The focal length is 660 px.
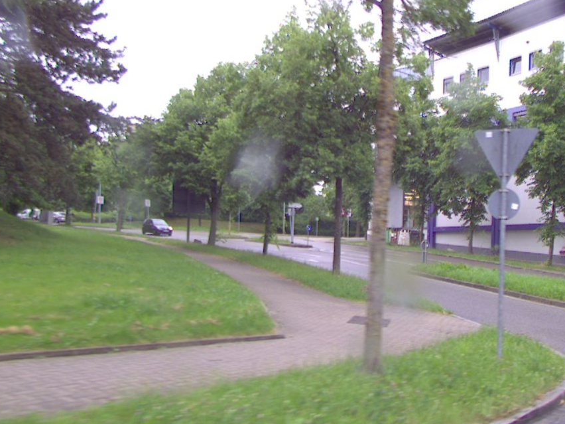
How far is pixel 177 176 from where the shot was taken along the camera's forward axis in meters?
37.9

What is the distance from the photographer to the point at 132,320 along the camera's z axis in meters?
8.47

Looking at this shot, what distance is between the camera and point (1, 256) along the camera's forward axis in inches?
665

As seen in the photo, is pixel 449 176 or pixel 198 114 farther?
pixel 449 176

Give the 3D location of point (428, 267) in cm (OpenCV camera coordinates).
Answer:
(599, 220, 2668)

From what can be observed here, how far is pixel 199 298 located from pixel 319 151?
10.7 meters

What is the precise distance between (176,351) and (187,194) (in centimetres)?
3751

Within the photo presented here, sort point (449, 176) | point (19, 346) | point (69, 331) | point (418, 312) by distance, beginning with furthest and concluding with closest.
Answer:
point (449, 176)
point (418, 312)
point (69, 331)
point (19, 346)

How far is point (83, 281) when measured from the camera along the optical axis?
38.2 ft

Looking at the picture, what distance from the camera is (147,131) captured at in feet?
129

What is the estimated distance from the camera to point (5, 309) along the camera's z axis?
8161mm

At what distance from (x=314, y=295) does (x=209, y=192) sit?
2640cm

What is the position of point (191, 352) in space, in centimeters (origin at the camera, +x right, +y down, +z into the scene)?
(-108, 163, 789)

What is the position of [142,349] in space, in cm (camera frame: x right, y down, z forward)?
(-166, 158, 786)

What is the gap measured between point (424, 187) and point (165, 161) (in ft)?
66.0

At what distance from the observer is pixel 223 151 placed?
97.8ft

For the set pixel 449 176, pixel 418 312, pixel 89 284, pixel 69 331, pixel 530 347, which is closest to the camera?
pixel 69 331

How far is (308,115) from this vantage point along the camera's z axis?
2046 centimetres

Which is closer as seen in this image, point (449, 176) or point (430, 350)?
point (430, 350)

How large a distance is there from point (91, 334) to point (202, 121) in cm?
3267

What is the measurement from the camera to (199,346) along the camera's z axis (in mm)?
8364

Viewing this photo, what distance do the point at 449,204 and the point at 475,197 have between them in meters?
1.81

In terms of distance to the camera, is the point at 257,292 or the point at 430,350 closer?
the point at 430,350
